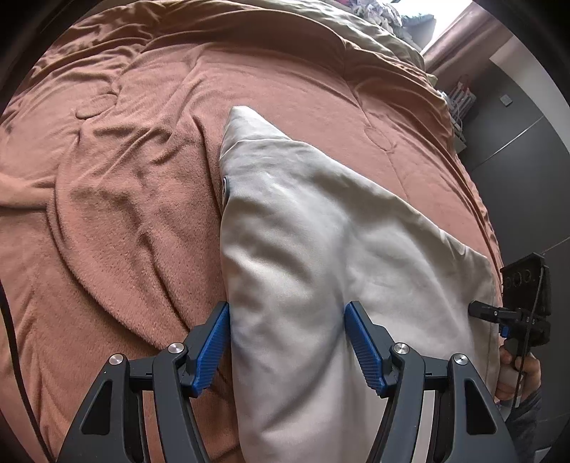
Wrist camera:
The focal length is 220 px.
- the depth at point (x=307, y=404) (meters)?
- Depth: 0.087 meters.
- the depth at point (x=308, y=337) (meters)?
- Depth: 0.097 meters.
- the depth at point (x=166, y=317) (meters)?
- Depth: 0.102 meters.
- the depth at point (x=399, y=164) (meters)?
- Depth: 0.267 meters.
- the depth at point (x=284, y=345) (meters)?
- Depth: 0.093 meters.
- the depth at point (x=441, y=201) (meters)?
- Depth: 0.288 meters.
